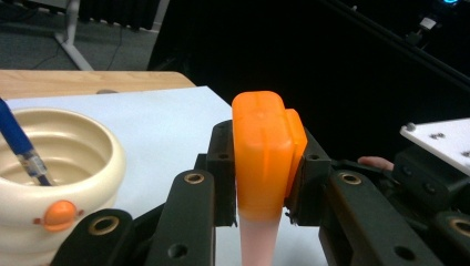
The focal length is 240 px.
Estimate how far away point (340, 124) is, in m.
1.070
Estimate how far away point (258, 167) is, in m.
0.078
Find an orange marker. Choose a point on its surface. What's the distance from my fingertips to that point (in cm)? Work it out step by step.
Where the fingertips would meet: pixel (255, 149), depth ≈ 11.4 cm
Orange marker: pixel (266, 161), depth ≈ 7.6 cm
Forward = object depth − fingertip depth = 7.6 − 11.4 = -3.8 cm
Right of the fingertips ≈ 0.0 cm
Down from the fingertips ≈ 0.1 cm
Straight-line distance = √(forward² + right² + down²) = √((-3.8)² + 0.0² + 0.1²) = 3.8 cm
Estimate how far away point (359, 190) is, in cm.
6.7
